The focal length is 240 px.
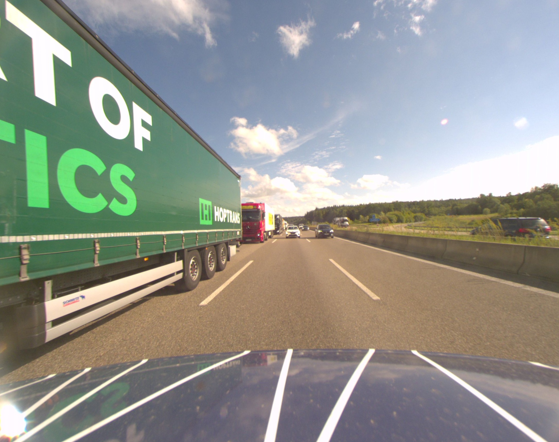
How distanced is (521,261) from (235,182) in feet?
33.3

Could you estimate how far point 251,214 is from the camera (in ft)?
79.8

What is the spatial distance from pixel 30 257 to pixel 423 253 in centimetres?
1326

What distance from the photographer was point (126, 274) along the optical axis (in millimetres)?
4445

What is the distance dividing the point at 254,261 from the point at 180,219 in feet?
21.8

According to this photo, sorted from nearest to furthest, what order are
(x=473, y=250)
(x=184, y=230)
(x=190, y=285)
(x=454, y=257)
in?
(x=184, y=230) < (x=190, y=285) < (x=473, y=250) < (x=454, y=257)

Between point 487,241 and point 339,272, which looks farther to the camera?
point 487,241

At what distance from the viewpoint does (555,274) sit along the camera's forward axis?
5.69 m

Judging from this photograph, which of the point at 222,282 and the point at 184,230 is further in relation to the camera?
the point at 222,282

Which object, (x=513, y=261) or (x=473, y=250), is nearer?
(x=513, y=261)

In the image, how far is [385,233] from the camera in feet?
57.3

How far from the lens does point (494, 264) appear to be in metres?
7.54

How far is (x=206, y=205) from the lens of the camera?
6.99 meters

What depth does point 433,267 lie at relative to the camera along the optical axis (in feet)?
28.5

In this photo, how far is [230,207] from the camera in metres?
9.65

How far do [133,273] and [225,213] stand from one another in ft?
15.5

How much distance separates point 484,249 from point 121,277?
10.5 metres

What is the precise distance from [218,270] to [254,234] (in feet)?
45.6

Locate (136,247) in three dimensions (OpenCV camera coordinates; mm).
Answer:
(-2256, 418, 3937)

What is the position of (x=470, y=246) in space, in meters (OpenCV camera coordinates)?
(7.13, 0.97, 8.67)

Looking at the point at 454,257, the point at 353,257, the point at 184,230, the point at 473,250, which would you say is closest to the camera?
the point at 184,230

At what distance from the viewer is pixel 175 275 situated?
5.09m

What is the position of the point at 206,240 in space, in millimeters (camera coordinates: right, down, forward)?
(-2020, 542, 6811)
